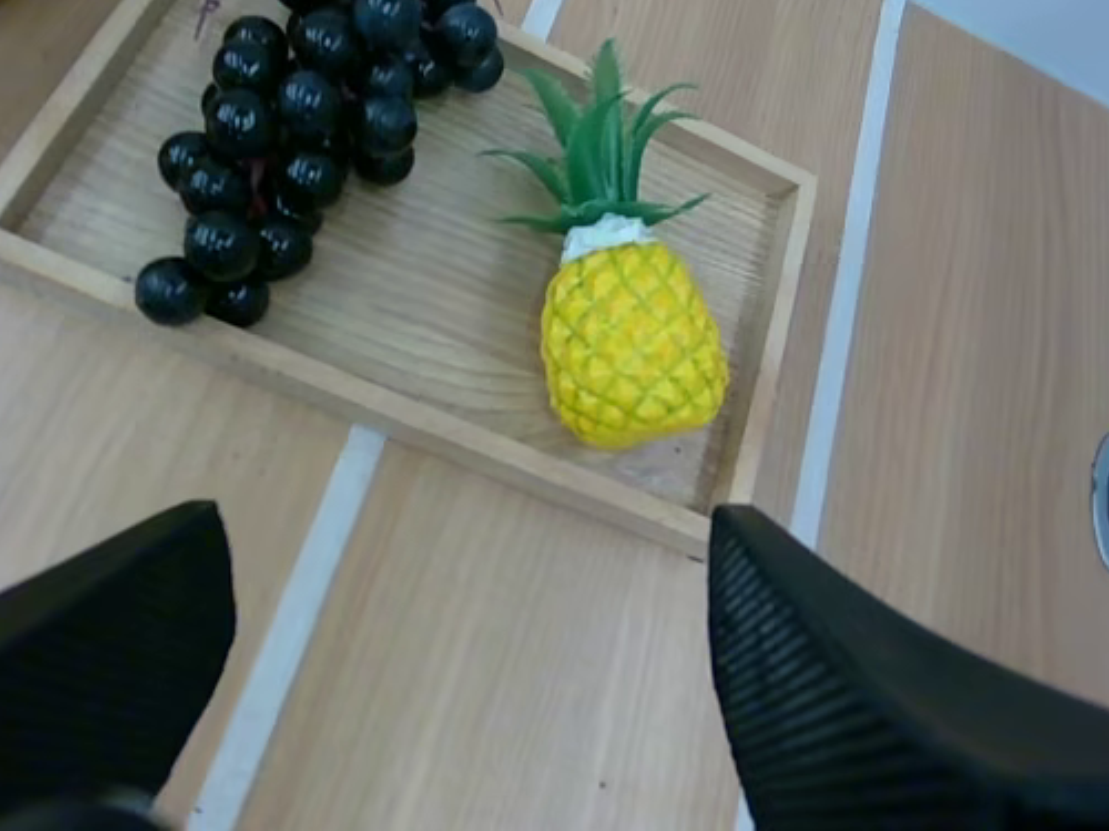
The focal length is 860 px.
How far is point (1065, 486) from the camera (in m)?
0.38
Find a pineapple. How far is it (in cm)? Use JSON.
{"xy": [633, 355], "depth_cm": 26.0}
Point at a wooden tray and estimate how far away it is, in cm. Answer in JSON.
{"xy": [407, 331], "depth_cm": 29.7}
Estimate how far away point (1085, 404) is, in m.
0.40
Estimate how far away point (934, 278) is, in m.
0.39
